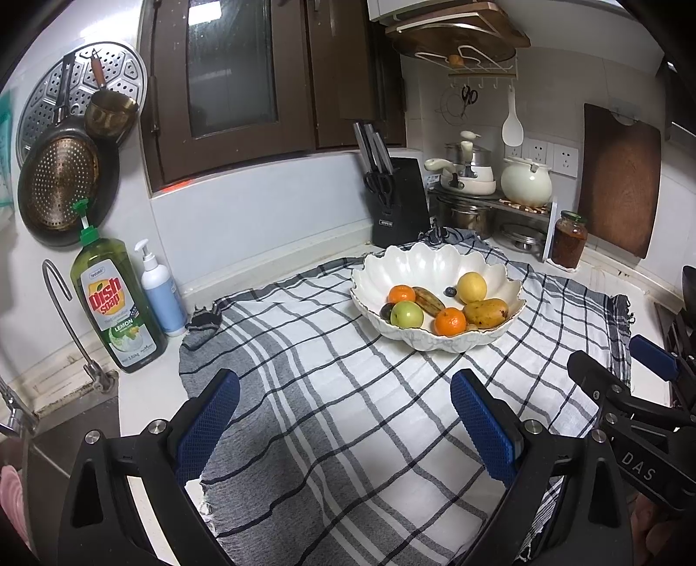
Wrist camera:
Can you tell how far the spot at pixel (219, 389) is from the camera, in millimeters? 88 mm
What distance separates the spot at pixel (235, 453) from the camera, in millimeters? 246 mm
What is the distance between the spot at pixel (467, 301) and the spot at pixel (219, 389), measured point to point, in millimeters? 421 mm
